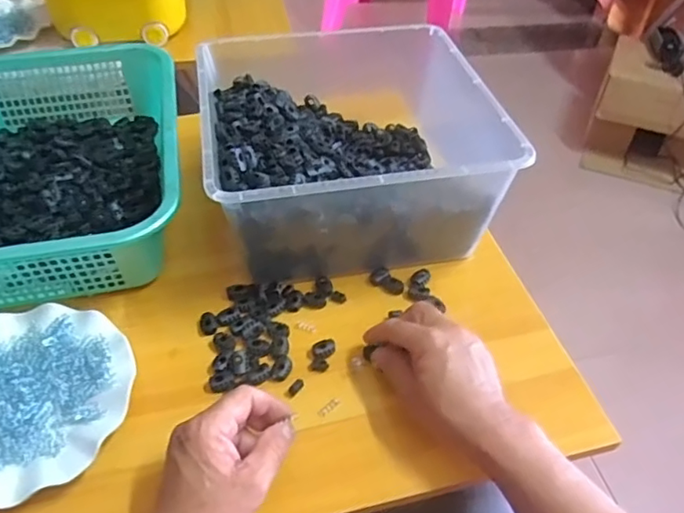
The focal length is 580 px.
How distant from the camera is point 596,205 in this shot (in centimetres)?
155.3

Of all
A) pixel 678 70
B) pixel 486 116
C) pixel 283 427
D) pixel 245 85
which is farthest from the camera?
pixel 678 70

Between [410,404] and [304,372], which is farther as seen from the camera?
[304,372]

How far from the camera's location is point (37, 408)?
481mm

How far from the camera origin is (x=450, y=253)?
61.6cm

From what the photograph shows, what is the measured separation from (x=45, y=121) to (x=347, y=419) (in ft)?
1.90

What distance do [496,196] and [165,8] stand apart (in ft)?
2.24

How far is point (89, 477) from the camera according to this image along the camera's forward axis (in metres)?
0.46

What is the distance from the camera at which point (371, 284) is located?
596 mm

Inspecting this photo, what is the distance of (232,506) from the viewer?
383 millimetres

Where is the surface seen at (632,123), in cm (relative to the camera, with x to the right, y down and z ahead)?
(76.2, -34.8, 150.8)

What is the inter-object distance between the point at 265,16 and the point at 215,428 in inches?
34.26

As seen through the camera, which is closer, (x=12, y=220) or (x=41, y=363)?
(x=41, y=363)

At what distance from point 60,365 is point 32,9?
801 millimetres

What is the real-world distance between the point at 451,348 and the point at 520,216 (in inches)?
52.17

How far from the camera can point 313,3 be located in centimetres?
247.3

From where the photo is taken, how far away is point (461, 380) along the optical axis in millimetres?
443

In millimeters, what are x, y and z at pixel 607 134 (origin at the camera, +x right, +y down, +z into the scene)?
(720, -331, 1561)

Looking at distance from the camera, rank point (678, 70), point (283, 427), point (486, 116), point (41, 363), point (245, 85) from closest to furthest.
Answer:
1. point (283, 427)
2. point (41, 363)
3. point (486, 116)
4. point (245, 85)
5. point (678, 70)

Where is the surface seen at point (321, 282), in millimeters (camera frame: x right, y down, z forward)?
(-21, 27, 592)

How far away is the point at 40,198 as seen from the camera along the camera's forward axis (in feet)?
2.13

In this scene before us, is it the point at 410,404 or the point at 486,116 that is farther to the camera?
the point at 486,116

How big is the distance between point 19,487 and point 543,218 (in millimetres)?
1496
